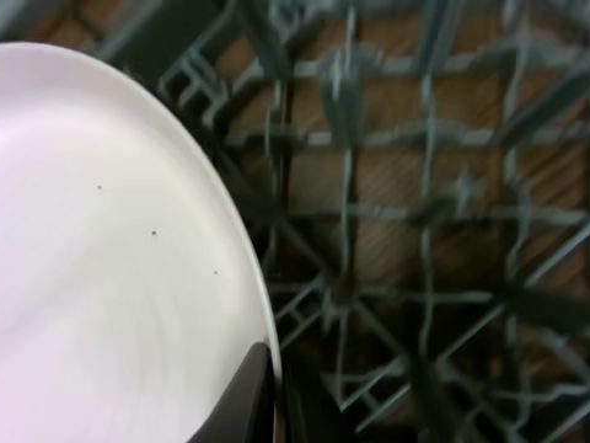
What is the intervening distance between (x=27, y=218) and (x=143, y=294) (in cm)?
5.3

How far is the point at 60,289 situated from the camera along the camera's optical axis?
5.35 inches

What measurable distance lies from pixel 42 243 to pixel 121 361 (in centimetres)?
5.0

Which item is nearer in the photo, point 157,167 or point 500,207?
point 157,167

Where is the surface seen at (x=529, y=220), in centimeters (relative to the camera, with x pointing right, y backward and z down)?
(11.2, -19.5, 0.0)

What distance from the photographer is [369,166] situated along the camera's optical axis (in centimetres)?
21.1

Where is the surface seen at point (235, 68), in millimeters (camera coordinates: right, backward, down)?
(-34, -227, -88)

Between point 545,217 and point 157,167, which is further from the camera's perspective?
point 545,217

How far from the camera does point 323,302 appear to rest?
0.684 feet

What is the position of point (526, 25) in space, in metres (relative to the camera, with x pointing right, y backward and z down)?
(0.115, -0.202, -0.098)

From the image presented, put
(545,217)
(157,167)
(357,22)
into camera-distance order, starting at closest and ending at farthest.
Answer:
1. (157,167)
2. (545,217)
3. (357,22)

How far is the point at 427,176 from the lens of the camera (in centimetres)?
20.5

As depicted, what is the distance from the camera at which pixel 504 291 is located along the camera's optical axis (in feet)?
0.636

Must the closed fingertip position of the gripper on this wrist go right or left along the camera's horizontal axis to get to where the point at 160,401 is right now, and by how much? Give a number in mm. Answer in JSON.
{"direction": "left", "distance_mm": 39}

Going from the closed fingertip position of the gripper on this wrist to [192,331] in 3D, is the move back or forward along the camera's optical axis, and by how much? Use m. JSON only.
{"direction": "forward", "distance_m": 0.030}

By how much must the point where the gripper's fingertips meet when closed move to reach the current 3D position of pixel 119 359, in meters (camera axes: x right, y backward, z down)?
(-0.055, -0.037, 0.012)

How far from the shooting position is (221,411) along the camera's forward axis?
2.43 inches

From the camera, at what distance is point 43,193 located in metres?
0.136

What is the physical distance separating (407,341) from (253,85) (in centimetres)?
15.9

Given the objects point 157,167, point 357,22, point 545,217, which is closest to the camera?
point 157,167

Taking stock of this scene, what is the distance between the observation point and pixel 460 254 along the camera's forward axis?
0.199m

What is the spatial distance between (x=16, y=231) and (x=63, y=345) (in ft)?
0.145

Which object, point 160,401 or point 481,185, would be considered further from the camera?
point 481,185

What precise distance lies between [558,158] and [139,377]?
20.6 centimetres

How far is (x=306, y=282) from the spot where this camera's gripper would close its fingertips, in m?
0.117

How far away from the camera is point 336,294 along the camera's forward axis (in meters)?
0.208

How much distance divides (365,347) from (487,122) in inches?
5.03
